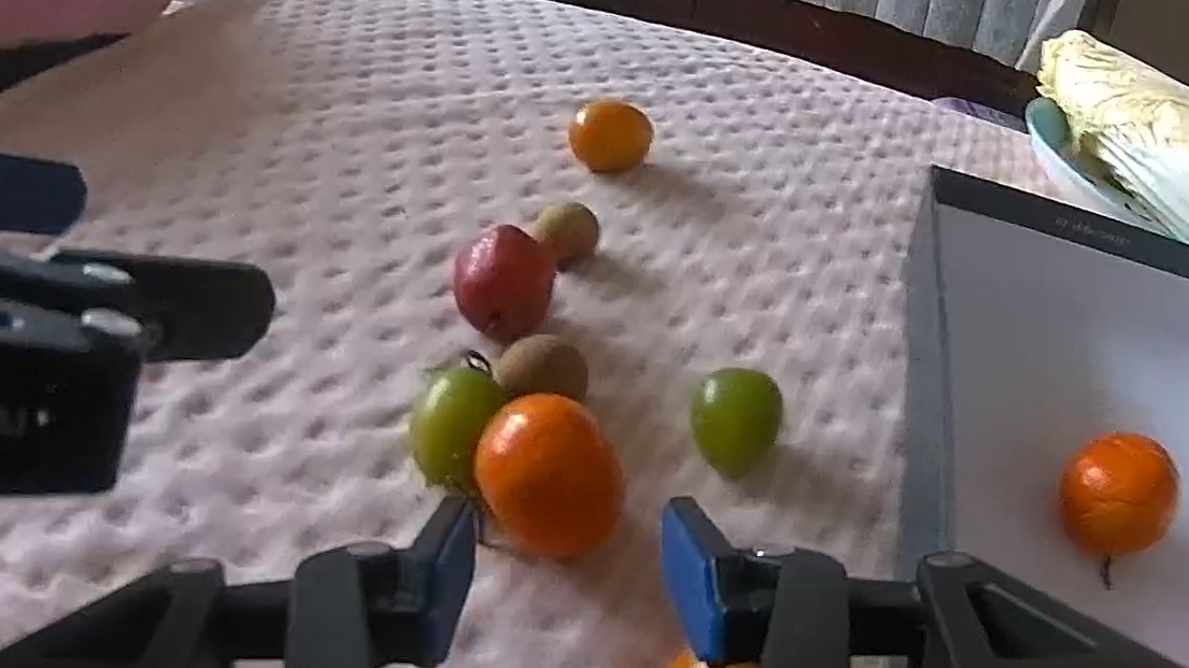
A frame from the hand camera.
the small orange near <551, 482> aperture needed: 32 mm
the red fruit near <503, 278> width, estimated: 34 mm
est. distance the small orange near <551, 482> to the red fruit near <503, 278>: 90 mm
